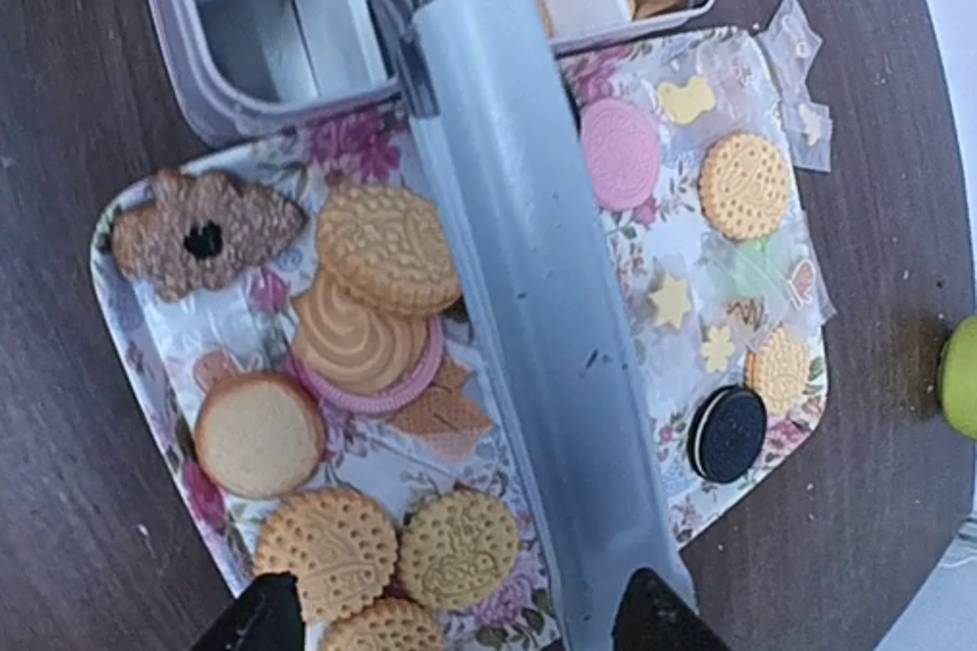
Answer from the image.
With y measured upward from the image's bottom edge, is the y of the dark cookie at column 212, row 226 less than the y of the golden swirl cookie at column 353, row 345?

no

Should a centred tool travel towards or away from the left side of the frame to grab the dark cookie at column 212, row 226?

towards

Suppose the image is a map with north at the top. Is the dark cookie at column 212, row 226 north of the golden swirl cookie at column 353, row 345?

yes

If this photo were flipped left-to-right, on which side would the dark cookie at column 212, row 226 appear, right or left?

right

